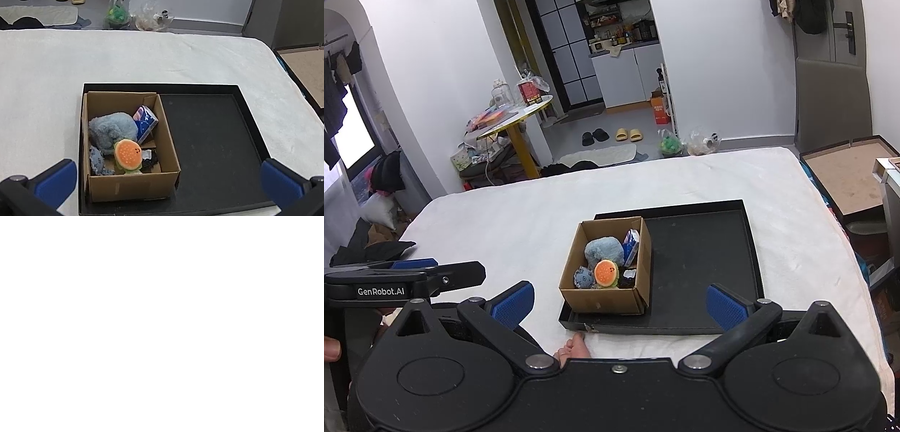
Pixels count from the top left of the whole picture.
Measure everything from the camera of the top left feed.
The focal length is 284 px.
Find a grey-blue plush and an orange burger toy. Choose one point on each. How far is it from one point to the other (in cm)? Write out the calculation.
Grey-blue plush: at (113, 130), depth ≈ 50.4 cm
Orange burger toy: at (128, 155), depth ≈ 48.1 cm
Difference across the image ≈ 5.1 cm
Depth difference = 50.4 - 48.1 = 2.3 cm
Straight-line distance = sqrt(difference across the image^2 + depth difference^2) = sqrt(5.1^2 + 2.3^2) = 5.6 cm
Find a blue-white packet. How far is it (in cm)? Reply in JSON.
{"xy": [145, 120], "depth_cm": 55.5}
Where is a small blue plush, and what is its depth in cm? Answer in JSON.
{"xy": [97, 162], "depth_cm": 48.2}
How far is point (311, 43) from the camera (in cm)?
114.5
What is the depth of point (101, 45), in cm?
86.5
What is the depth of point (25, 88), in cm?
65.8
